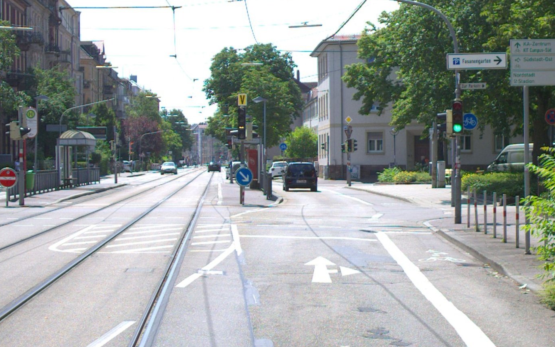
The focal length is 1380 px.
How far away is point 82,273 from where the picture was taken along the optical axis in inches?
725

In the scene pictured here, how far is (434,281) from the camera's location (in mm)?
18813

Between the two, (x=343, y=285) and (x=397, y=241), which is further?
(x=397, y=241)

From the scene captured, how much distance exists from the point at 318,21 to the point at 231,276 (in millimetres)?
51649

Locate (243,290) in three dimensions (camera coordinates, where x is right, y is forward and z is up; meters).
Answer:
(-0.41, 16.37, -1.38)

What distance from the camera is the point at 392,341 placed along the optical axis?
1191 cm

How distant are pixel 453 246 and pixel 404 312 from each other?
11.9 metres

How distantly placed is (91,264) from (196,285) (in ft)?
12.7

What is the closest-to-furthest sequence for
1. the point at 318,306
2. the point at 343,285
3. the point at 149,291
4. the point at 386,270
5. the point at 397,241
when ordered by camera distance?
the point at 318,306 < the point at 149,291 < the point at 343,285 < the point at 386,270 < the point at 397,241

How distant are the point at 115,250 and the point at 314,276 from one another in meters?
4.92

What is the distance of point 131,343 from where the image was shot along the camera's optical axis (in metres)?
11.5

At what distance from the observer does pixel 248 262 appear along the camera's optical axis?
2081cm

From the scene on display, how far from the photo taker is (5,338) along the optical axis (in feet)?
38.5

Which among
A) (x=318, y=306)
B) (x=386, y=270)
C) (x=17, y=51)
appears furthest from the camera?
(x=17, y=51)

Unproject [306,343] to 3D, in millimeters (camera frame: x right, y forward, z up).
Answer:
(248, 11657, -1427)

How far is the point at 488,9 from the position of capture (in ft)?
168

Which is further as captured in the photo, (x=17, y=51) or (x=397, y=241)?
(x=17, y=51)

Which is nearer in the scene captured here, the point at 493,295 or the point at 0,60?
the point at 493,295

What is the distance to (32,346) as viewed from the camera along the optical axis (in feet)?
36.9

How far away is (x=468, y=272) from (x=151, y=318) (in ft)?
26.8

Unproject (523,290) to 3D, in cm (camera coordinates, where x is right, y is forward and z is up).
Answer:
(317, 1775, -150)

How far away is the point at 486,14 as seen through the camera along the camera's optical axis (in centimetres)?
5118

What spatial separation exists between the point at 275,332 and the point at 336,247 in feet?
41.2
